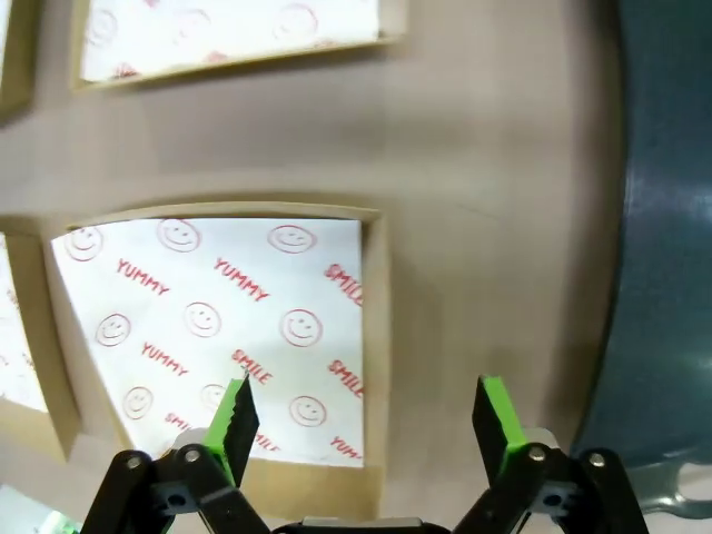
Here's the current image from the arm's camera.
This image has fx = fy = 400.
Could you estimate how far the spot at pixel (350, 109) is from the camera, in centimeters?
14.7 cm
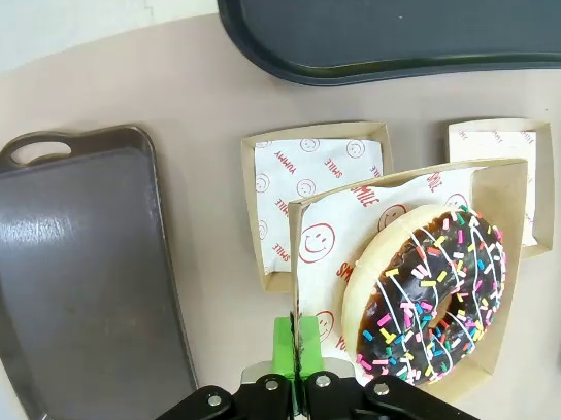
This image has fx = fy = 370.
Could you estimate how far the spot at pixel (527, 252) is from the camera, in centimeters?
35.7 cm
